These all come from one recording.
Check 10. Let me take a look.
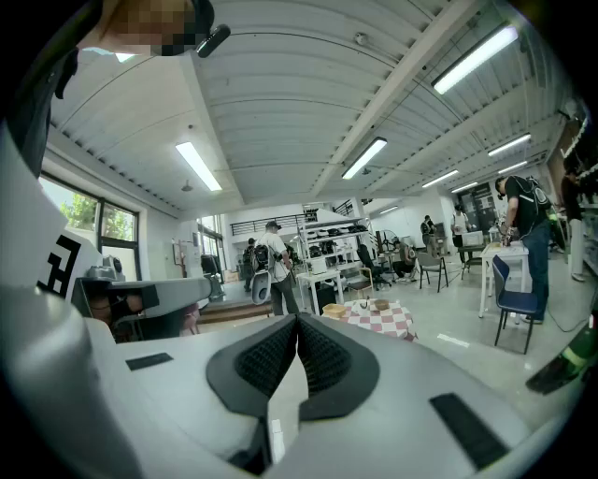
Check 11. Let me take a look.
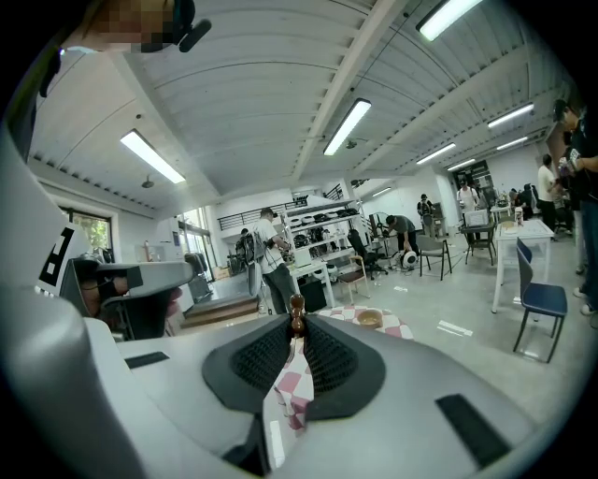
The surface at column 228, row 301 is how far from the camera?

9.9 ft

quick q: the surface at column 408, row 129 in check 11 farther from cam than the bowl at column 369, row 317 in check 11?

yes

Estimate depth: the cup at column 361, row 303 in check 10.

2.8 ft

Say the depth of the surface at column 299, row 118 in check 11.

5.5 ft

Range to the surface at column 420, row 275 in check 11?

6.8 ft

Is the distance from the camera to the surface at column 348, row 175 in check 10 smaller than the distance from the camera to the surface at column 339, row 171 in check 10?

yes

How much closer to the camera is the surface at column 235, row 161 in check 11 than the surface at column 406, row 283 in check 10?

2.0 ft

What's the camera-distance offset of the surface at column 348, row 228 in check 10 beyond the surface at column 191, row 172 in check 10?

5.6 ft

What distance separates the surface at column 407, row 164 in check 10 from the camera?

9.0 ft

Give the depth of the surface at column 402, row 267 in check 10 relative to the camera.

10.1 ft

